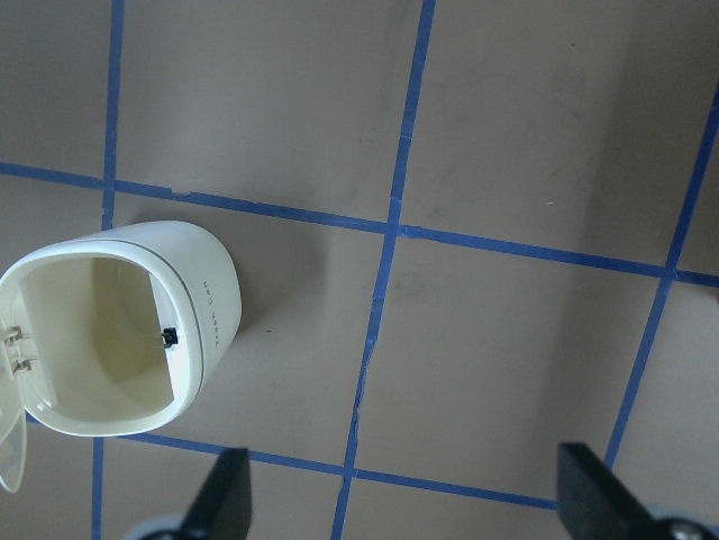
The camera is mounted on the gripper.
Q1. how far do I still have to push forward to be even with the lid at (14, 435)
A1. It's 15.5 cm.

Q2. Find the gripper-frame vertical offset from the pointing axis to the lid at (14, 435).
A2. The gripper should go 5.8 cm down.

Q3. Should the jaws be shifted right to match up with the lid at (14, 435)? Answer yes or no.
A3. No

